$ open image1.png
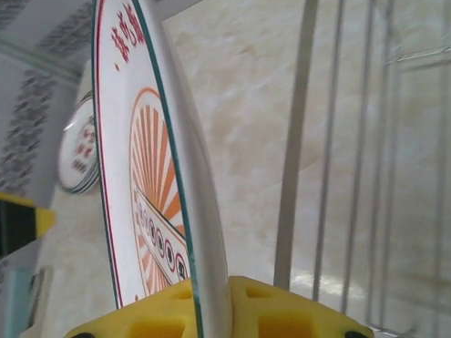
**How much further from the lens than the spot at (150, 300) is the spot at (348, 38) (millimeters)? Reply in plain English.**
About 261 millimeters further away.

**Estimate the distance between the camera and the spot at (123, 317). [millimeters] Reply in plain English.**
It's 69 millimeters away.

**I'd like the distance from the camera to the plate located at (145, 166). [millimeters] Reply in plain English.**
I'd say 155 millimeters.

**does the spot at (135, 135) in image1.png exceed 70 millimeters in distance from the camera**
Yes.

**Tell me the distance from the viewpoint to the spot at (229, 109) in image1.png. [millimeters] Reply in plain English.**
Depth: 428 millimeters.

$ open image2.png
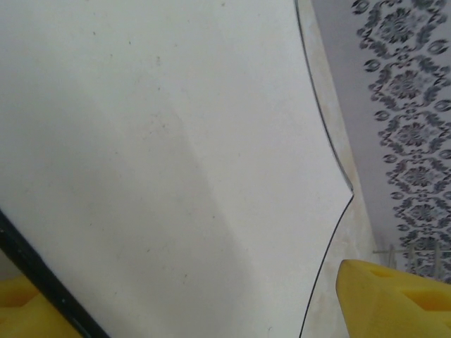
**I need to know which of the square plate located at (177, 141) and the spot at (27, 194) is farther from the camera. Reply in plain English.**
The square plate located at (177, 141) is deeper.

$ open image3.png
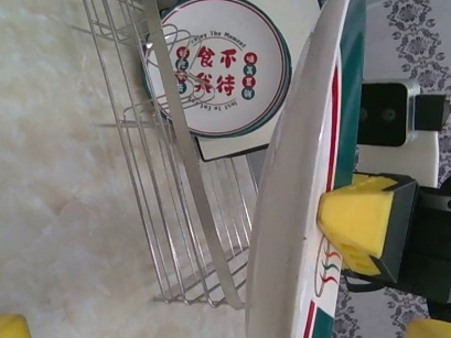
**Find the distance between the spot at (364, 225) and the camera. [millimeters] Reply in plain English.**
218 millimeters.

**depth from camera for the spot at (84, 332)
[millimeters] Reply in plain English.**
Estimated at 362 millimeters.

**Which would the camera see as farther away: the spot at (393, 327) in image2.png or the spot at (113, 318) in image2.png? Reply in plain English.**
the spot at (113, 318) in image2.png

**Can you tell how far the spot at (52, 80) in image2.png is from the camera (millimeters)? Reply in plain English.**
Somewhere near 103 millimeters.

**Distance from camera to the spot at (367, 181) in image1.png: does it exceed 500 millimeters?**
No.

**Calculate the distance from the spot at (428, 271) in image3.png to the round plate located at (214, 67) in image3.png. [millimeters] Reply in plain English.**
Estimated: 378 millimeters.

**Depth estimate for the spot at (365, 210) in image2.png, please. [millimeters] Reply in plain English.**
About 397 millimeters from the camera.

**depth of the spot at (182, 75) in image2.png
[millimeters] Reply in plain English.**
I'd say 151 millimeters.

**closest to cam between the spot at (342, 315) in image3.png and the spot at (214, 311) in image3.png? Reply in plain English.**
Closer: the spot at (214, 311) in image3.png

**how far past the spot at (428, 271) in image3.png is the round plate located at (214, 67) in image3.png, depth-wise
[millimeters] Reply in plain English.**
My estimate is 304 millimeters.

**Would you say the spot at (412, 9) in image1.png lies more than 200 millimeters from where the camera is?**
Yes.

